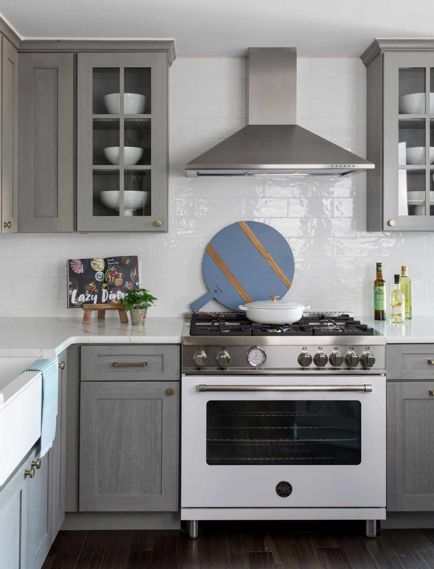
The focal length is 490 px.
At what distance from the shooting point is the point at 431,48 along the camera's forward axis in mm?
2570

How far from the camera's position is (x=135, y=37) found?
8.31 ft

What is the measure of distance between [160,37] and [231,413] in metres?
1.95

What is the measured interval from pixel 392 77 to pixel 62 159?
180 centimetres

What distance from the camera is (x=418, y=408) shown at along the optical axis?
7.51 ft

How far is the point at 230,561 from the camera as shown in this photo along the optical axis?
2.12m

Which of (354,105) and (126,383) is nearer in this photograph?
(126,383)

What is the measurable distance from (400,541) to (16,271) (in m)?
2.48

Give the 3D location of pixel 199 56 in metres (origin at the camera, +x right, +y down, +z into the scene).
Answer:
(-0.10, -1.32, 2.80)

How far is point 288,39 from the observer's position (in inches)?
103

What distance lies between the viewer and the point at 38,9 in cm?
226

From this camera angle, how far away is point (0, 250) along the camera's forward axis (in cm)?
284

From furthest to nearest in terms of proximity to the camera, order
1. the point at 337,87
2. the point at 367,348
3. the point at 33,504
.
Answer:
the point at 337,87 > the point at 367,348 > the point at 33,504

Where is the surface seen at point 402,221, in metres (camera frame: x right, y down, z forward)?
(1.00, -0.34, 2.61)

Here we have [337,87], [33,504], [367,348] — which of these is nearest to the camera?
[33,504]

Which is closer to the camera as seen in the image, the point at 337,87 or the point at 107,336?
the point at 107,336

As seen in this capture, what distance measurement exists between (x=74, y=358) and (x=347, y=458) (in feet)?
4.46

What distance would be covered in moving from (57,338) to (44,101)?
4.12ft

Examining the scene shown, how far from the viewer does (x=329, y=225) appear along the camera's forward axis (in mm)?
2898

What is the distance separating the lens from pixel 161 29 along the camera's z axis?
8.08ft

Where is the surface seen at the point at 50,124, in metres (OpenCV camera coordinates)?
(-0.87, -0.84, 2.54)

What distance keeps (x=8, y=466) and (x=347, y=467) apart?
154 centimetres

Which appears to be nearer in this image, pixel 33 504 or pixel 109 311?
pixel 33 504
